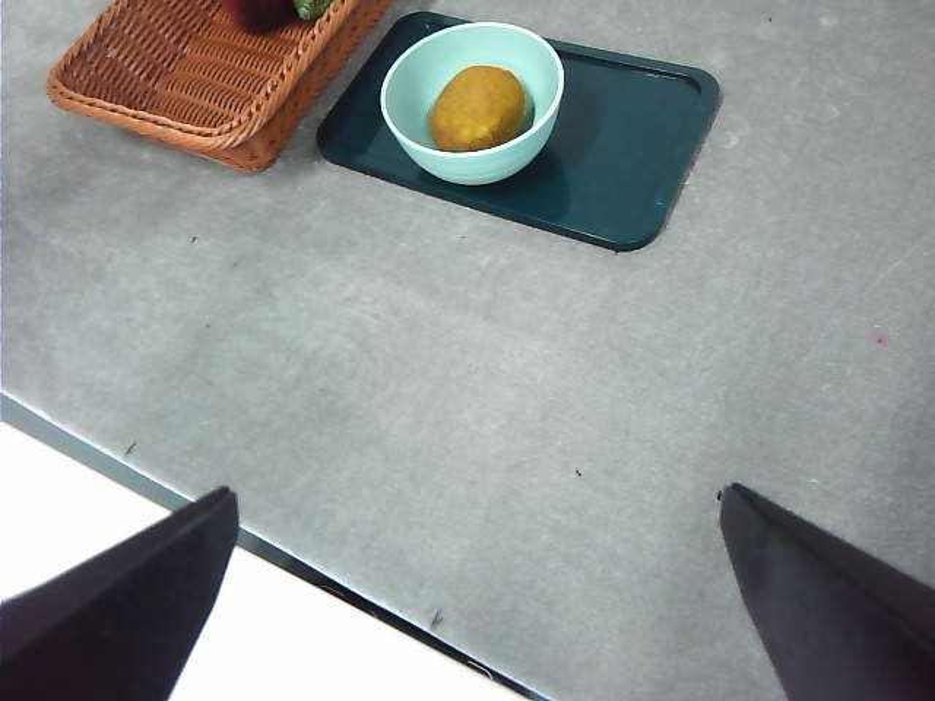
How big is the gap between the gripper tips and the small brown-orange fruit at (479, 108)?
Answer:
14.3 inches
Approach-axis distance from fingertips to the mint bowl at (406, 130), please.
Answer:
14.2 inches
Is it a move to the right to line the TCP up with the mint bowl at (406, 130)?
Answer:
no
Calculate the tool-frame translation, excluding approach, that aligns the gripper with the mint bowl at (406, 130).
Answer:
left: 1.9 inches, up: 1.9 inches
